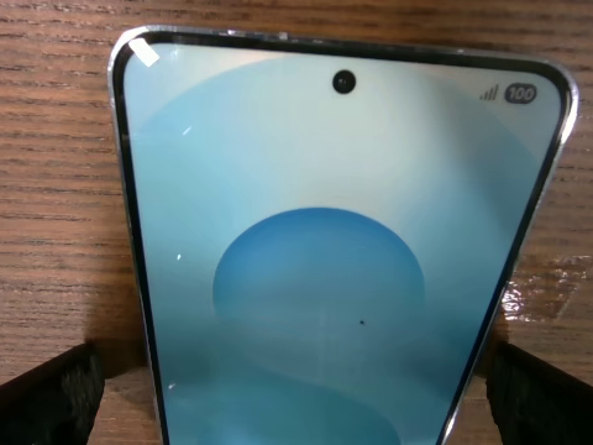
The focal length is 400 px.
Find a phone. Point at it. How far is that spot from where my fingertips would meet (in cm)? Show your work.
Where the fingertips would meet: at (295, 365), depth ≈ 9.5 cm
Phone: at (336, 162), depth ≈ 6.7 cm
Ahead = object depth - fingertip depth = 6.7 - 9.5 = -2.8 cm
Right of the fingertips ≈ 0.7 cm
Down from the fingertips ≈ -4.4 cm
Straight-line distance = √(ahead² + right² + down²) = √((-2.8)² + 0.7² + (-4.4)²) = 5.3 cm
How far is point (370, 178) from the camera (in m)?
0.068
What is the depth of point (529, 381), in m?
0.079
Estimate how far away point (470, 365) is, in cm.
9.1
